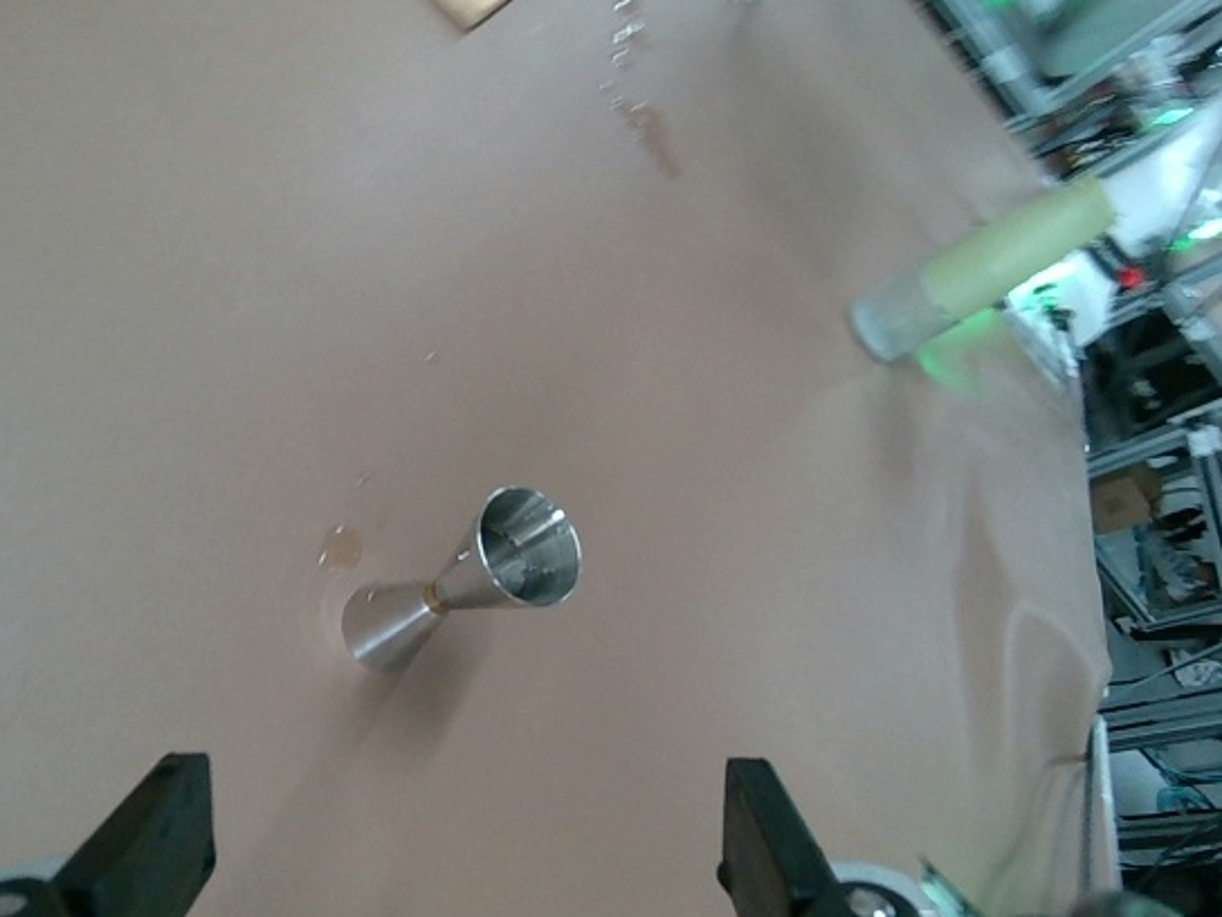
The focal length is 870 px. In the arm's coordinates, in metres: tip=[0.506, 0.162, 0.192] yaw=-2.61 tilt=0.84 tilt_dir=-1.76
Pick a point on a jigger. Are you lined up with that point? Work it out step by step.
Jigger: pixel (515, 558)
Where the gripper would land, going straight down: (161, 847)
Offset right in the image ≈ 0.087 m
Offset up in the image ≈ 0.096 m
Image right, in the arm's axes = (cos(yaw), sin(yaw)) = (cos(-2.61), sin(-2.61)) = (-0.862, -0.507)
Image up, in the arm's axes = (-sin(yaw), cos(yaw)) = (0.507, -0.862)
Move = offset right · image right + offset up · image up = 0.087 · (-0.862, -0.507) + 0.096 · (0.507, -0.862) = (-0.026, -0.127) m
Goal = tip + move = (0.506, 0.162) + (-0.026, -0.127) = (0.480, 0.035) m
Distance to move = √((-0.026)² + (-0.127)²) = 0.130 m
Lined up (within 0.02 m)? 0.130 ≥ 0.02, so no
